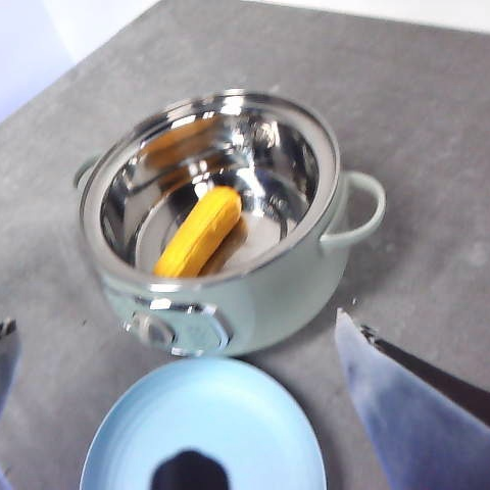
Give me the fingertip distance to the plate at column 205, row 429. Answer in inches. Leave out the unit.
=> 11.9
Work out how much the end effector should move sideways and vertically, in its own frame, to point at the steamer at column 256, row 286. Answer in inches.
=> right 2.2 / down 3.3
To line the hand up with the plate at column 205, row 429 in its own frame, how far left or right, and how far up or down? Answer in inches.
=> right 0.8 / down 8.8
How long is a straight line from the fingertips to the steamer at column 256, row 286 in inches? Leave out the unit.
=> 8.7
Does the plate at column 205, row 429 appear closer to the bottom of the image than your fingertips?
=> yes
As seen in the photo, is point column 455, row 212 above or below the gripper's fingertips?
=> above
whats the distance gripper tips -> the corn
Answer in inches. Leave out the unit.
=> 12.2
